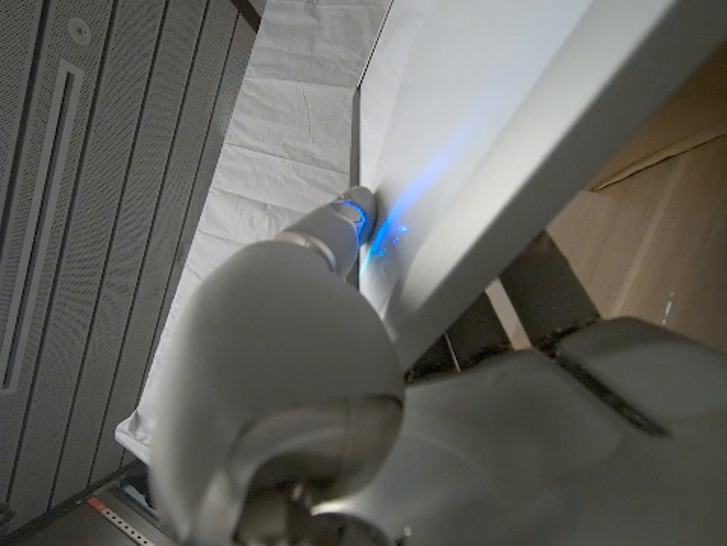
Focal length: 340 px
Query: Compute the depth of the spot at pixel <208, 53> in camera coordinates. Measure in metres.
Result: 1.69 m
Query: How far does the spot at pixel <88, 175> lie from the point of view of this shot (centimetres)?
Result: 131 cm
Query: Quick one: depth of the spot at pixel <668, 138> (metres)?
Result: 0.21 m
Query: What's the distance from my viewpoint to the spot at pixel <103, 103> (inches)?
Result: 51 in
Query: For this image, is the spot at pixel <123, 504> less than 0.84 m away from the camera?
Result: no
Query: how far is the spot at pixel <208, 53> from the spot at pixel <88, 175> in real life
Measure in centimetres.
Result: 82 cm
